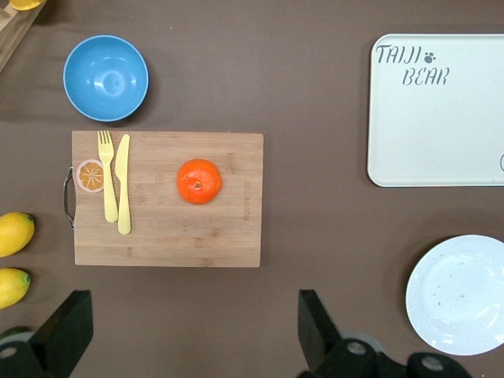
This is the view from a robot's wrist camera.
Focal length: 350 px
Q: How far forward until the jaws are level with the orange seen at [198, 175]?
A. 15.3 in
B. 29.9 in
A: A
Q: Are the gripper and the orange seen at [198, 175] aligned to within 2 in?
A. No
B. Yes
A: B
